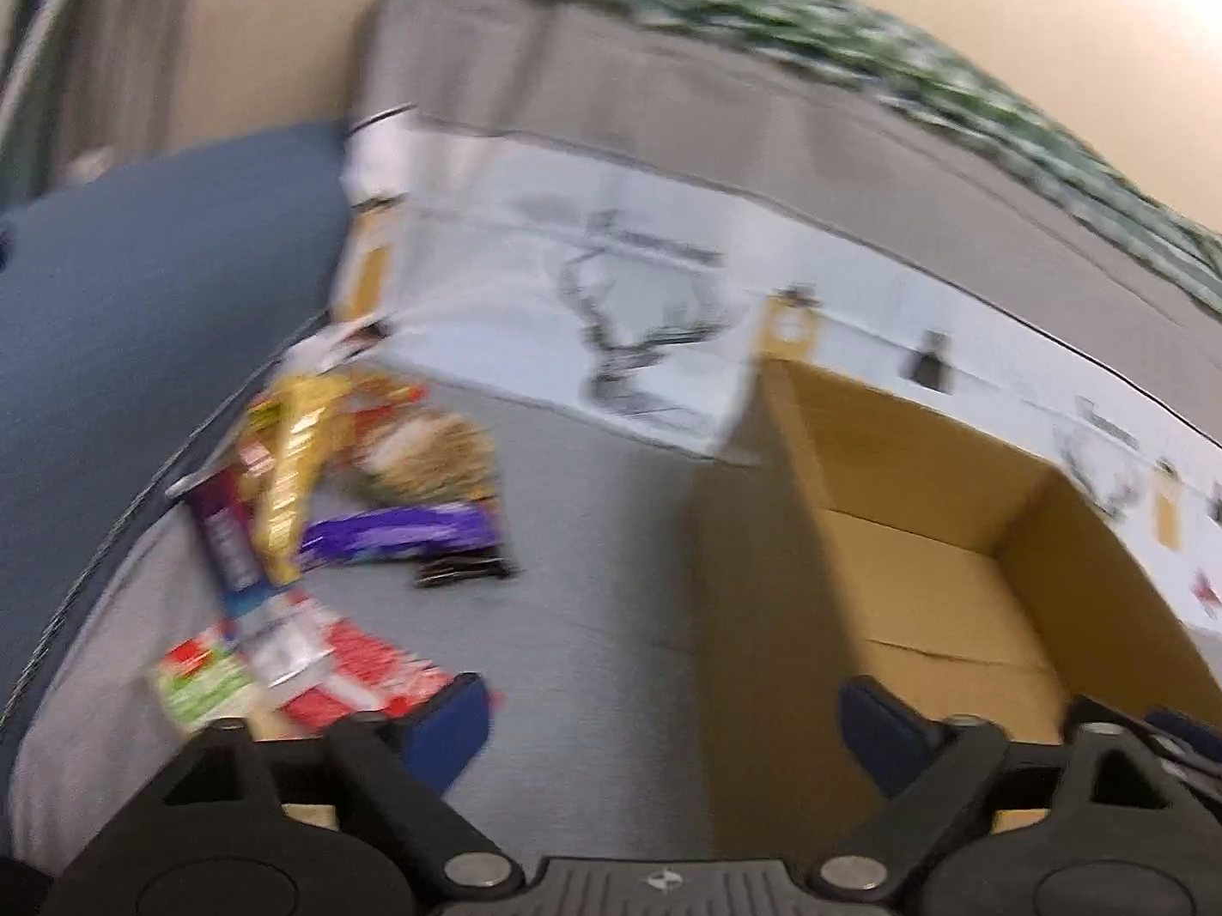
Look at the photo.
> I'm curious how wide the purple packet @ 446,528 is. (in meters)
0.027m
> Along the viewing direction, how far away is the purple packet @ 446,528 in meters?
0.316m
